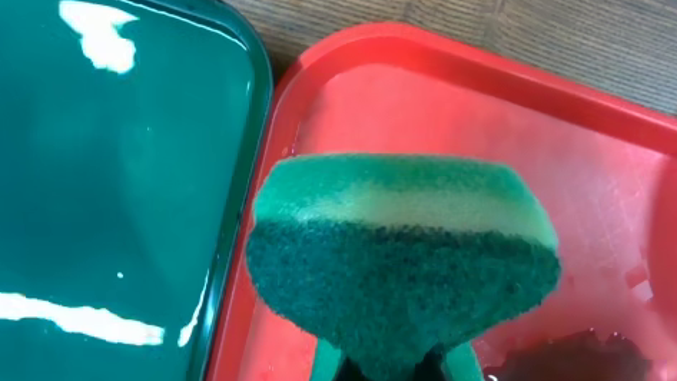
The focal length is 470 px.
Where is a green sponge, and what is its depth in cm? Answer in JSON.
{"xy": [402, 245], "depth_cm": 6.9}
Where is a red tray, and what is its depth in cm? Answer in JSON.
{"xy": [603, 360], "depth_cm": 26.0}
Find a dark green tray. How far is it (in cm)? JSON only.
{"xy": [103, 73], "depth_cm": 17.0}
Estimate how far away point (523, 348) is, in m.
0.247
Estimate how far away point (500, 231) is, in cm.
7.1
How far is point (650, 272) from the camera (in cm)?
24.9
